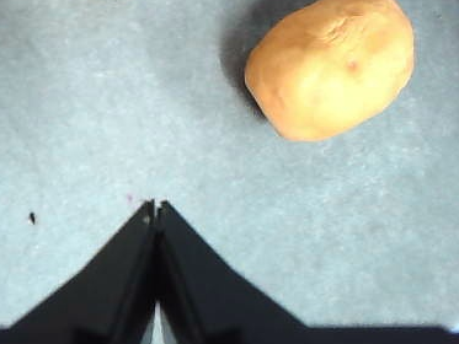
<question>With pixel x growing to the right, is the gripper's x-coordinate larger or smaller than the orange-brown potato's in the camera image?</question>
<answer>smaller</answer>
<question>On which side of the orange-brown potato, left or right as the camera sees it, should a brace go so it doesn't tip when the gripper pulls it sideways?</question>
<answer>left</answer>
